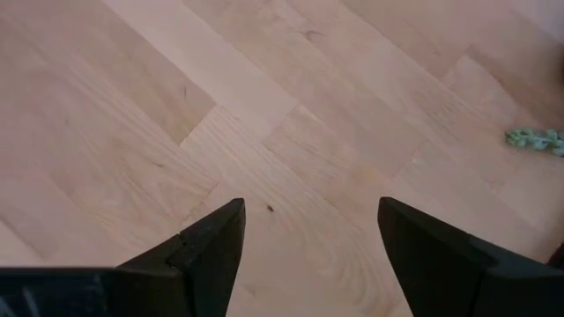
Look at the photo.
The forward distance from the fingertips along the gripper's axis to the green scrap is 4.9 in.
Measured left/right from the fingertips, the green scrap sits 7.6 in right.
